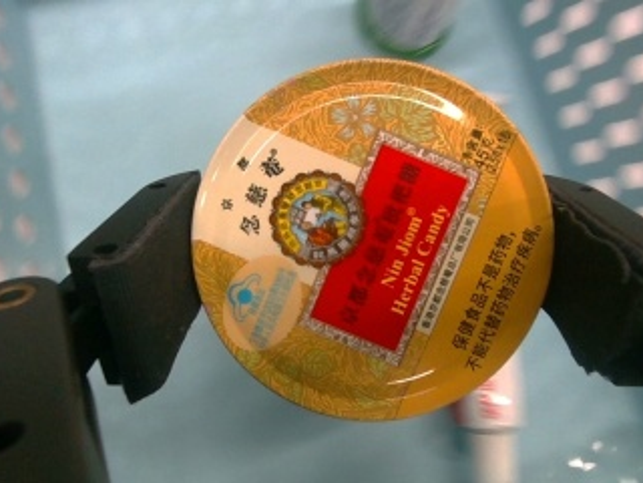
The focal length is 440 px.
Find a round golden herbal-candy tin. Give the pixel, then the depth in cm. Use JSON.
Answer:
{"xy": [370, 236], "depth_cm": 7.7}

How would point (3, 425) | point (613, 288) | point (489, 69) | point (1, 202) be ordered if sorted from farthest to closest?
point (489, 69)
point (1, 202)
point (613, 288)
point (3, 425)

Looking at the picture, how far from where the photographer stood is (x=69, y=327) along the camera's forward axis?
0.061m

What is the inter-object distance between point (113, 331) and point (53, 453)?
0.026 m

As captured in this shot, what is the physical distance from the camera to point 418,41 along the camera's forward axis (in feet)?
0.559

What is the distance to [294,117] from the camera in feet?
0.251

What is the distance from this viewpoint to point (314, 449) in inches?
5.96

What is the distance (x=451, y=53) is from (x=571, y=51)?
0.154 ft

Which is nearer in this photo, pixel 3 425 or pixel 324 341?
pixel 3 425

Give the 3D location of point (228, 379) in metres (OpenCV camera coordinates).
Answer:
(-0.032, 0.048, 0.153)

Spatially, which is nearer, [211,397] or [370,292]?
[370,292]

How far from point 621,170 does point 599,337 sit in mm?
100

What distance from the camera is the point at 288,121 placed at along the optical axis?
77 millimetres

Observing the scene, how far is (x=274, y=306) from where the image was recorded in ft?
0.257

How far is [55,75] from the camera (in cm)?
16.8

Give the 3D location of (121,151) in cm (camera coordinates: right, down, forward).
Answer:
(-7.4, -3.3, 16.5)

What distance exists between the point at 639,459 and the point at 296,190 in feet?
0.565

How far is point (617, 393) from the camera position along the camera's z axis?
16.2 centimetres
